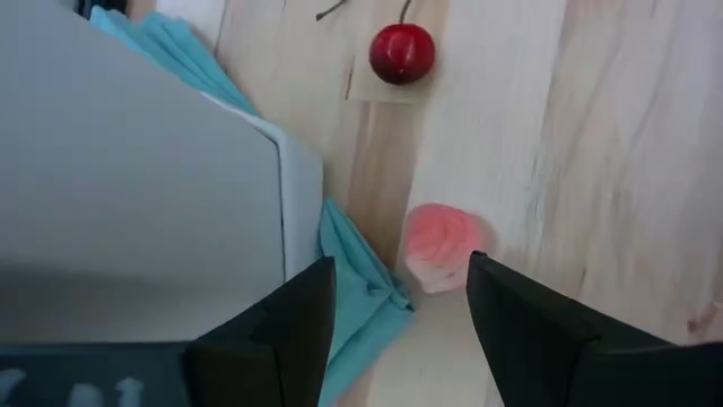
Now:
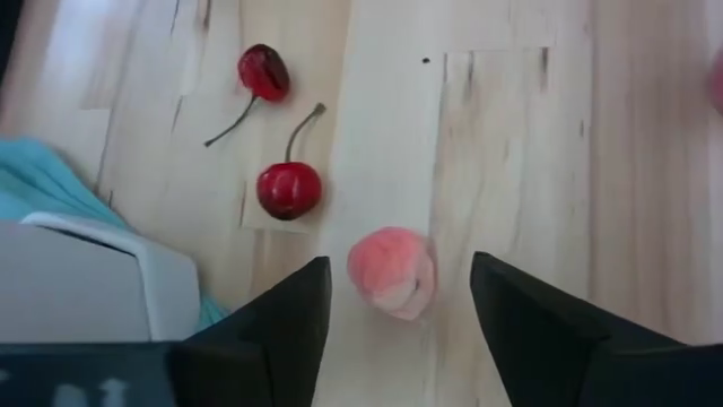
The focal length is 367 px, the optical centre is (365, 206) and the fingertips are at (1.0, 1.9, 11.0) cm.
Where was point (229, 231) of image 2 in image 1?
[336, 105]
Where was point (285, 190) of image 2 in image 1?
[398, 52]
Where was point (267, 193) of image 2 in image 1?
[380, 55]
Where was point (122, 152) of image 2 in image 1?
[243, 33]
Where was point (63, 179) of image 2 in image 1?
[202, 60]
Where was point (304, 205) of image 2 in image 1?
[416, 70]
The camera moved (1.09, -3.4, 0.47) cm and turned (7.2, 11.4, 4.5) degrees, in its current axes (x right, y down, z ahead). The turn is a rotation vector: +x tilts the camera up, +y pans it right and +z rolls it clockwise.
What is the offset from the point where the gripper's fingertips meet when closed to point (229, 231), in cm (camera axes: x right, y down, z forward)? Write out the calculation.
Same point in image 1: (336, 105)
Lens distortion: small
Corrected for the turn = (336, 105) rotated by (-7.2, -11.4, -4.5) degrees = (256, 156)
Shift in y = 156 - 231 = -75 px
Pixels from centre = 156 - 206 = -50 px
Depth = (focal length * move down - pixels from centre * move ahead) / shift = (367 * (-3.4) - (-50) * 0.47) / (-75) = (-1247.8 - (-23.5)) / (-75) = -1224.3 / (-75) = 16.3 cm
Right of the camera = (x - centre x) * depth / focal length = (229 - 365) * 16.3 / 367 = -6.0 cm
Down from the camera = (y - centre y) * depth / focal length = (231 - 206) * 16.3 / 367 = 1.1 cm
From the fingertips = (right, down, depth) - fingertips = (-6.0, 1.1, 16.3) - (1.0, 1.9, 11.0) = (-7.0, -0.8, 5.3) cm
If I closed now, would that point be between the fingertips? no
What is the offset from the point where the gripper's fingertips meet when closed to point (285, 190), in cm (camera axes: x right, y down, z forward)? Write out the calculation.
Same point in image 1: (398, 52)
Lens distortion: small
Corrected for the turn = (398, 52) rotated by (-7.2, -11.4, -4.5) degrees = (315, 104)
Shift in y = 104 - 190 = -86 px
Pixels from centre = 104 - 206 = -102 px
Depth = (focal length * move down - pixels from centre * move ahead) / shift = (367 * (-3.4) - (-102) * 0.47) / (-86) = (-1247.8 - (-47.94)) / (-86) = -1199.86 / (-86) = 14.0 cm
Right of the camera = (x - centre x) * depth / focal length = (285 - 365) * 14.0 / 367 = -3.1 cm
Down from the camera = (y - centre y) * depth / focal length = (190 - 206) * 14.0 / 367 = -0.6 cm
From the fingertips = (right, down, depth) - fingertips = (-3.1, -0.6, 14.0) - (1.0, 1.9, 11.0) = (-4.1, -2.5, 3.0) cm
If I closed now, would that point be between the fingertips? no
